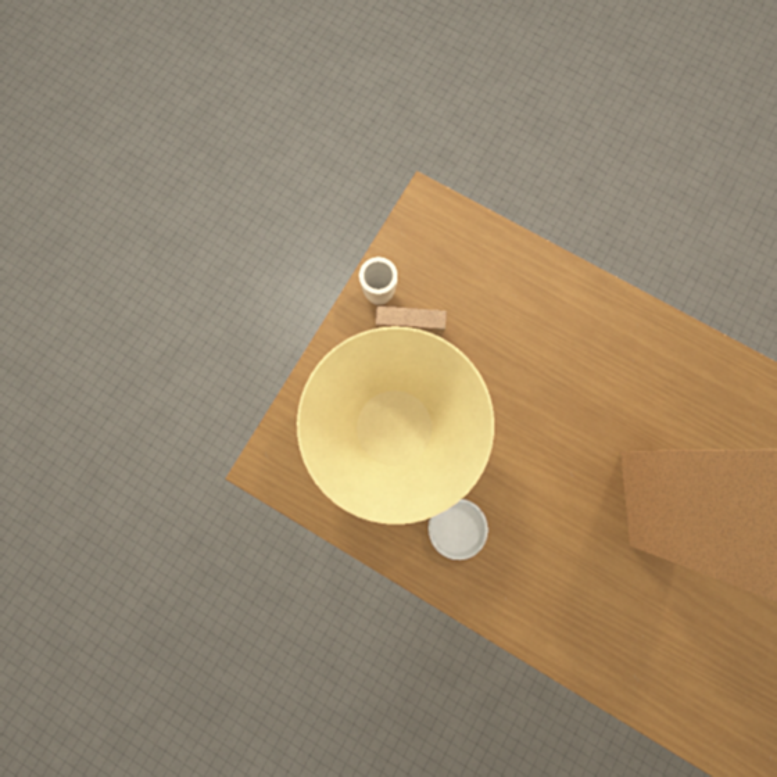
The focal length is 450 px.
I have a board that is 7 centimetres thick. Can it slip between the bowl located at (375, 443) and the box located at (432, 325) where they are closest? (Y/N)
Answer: N
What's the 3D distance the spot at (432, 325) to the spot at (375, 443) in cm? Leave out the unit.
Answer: 17
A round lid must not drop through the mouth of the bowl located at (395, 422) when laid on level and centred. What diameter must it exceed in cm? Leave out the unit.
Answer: 21
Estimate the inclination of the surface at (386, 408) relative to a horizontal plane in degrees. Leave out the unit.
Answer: 0
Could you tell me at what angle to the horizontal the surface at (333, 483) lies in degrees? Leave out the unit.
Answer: 63
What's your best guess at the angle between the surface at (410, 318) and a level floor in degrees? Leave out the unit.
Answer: 2
